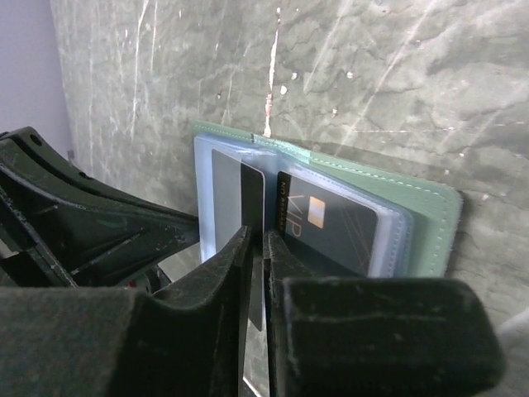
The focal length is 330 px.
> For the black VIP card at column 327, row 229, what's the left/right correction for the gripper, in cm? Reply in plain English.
The side-to-side move that centers the gripper on the black VIP card at column 327, row 229 is 2.5 cm to the right.
